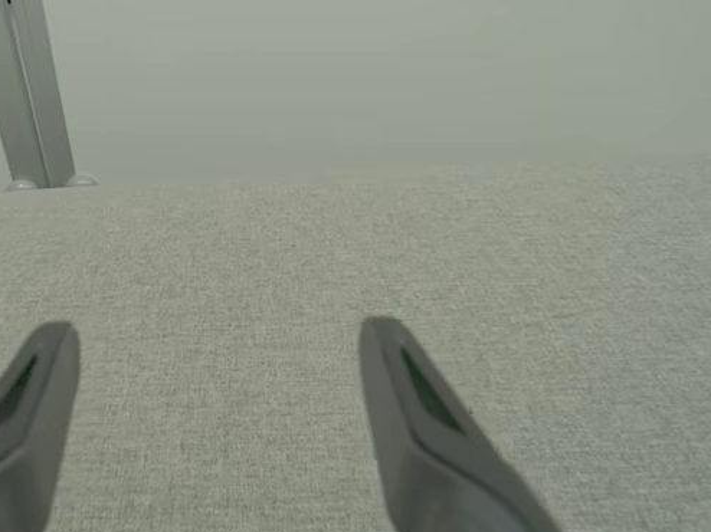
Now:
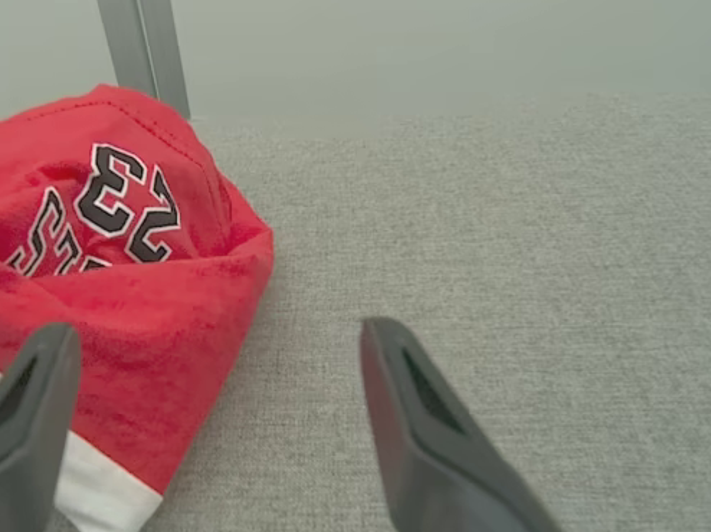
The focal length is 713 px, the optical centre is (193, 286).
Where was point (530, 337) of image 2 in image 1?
[343, 421]
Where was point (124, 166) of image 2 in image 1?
moved
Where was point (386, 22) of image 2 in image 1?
[261, 90]
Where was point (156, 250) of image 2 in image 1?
moved
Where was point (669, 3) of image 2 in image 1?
[515, 82]
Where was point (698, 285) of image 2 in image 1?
[497, 369]
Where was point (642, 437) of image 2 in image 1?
hidden
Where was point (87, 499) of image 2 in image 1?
out of view
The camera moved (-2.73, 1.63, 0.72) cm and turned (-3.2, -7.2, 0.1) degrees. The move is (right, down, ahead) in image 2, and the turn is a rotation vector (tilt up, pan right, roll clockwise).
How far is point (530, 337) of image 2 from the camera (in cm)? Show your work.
In image 1: (343, 421)
Lens distortion: small
Corrected for the turn = (343, 421) rotated by (3.2, 7.2, -0.1) degrees = (438, 384)
Shift in x = 438 - 530 = -92 px
Pixels from centre = 438 - 193 = 245 px
Depth = (focal length * move right - pixels from centre * move ahead) / shift = (713 * (-2.73) - 245 * 0.72) / (-92) = (-1946.49 - 176.4) / (-92) = -2122.89 / (-92) = 23.1 cm
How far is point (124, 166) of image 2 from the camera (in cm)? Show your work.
In image 1: it moved, so can't triangulate
Estimated depth ~ 20.7 cm
